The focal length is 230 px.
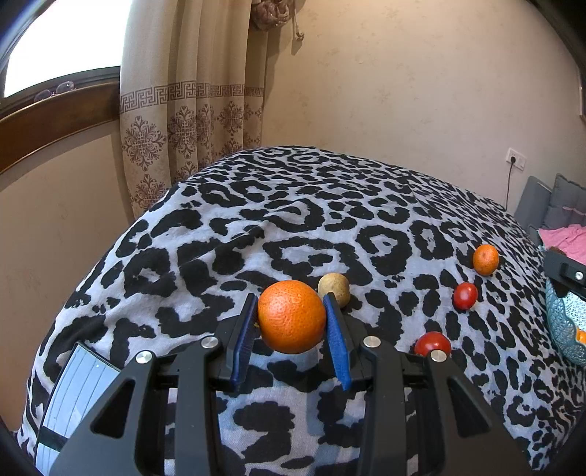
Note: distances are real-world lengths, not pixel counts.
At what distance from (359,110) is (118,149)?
105.9 cm

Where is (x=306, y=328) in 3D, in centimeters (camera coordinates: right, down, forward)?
(0.7, 4.0, 9.9)

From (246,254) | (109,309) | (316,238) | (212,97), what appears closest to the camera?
(109,309)

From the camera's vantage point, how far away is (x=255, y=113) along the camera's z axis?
1.06 meters

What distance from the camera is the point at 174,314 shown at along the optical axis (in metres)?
0.14

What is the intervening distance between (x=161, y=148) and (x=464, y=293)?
0.65 m

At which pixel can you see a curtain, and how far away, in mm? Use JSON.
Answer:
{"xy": [190, 110], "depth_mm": 480}

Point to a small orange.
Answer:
(485, 259)

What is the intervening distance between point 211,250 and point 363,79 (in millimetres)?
1152

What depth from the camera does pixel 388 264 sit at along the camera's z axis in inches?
8.46

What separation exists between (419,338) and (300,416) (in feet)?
0.37

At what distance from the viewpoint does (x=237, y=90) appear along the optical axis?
73.3 cm

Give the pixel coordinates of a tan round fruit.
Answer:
[334, 288]

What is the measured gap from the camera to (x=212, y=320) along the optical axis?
0.15m

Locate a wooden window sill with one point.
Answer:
(54, 117)

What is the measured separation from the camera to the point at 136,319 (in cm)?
12.8

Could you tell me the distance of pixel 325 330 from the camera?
109 mm

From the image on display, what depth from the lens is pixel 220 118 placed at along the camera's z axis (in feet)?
2.58

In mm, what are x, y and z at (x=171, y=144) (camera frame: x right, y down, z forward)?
(-324, -264, 512)

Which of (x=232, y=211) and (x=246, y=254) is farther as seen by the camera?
(x=232, y=211)

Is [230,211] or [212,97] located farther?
[212,97]
